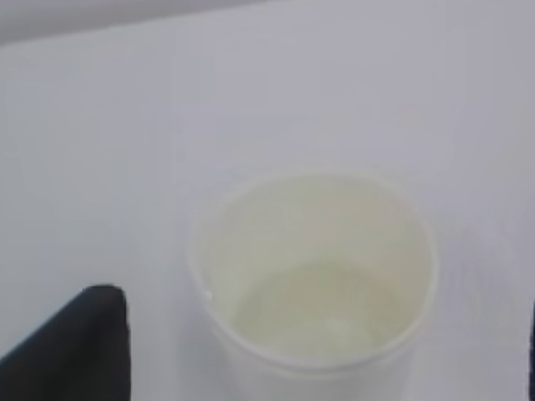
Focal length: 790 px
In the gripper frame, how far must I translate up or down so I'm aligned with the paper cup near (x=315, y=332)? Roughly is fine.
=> 0.12 metres down
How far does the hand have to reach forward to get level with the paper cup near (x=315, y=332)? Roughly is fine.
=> 0.17 metres
